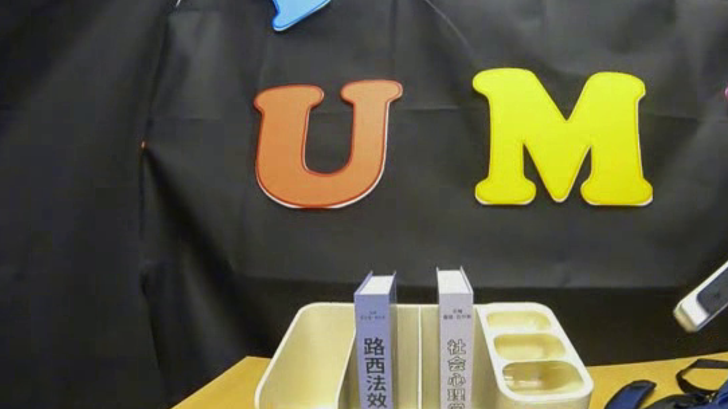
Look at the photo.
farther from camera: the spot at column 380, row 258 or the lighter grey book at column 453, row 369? That would be the spot at column 380, row 258.
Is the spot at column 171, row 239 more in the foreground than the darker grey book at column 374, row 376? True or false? false
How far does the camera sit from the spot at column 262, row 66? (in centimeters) About 88.7cm.
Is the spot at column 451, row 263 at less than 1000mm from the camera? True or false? true
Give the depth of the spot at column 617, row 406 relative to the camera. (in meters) Its depth is about 0.468m.
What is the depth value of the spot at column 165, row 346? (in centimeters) That's 83.7cm.
